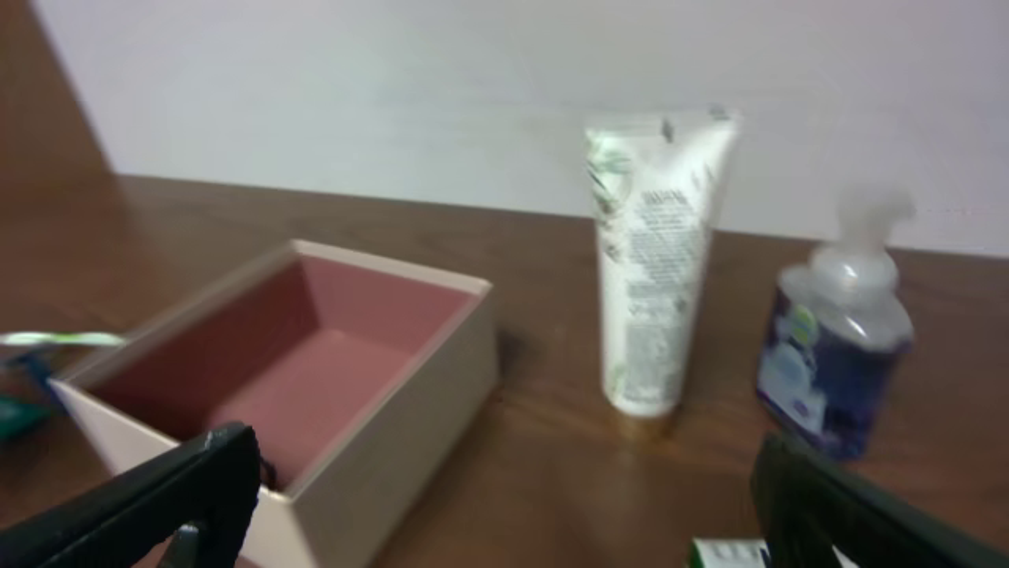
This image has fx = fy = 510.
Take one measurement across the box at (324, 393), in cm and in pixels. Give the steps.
True size ≈ 20.8 cm
Opposite edges: (191, 301), (434, 470)
Size in pixels = √((434 - 191)² + (470 - 301)²) = 296 px
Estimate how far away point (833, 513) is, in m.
0.071
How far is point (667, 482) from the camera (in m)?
0.317
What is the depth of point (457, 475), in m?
0.330
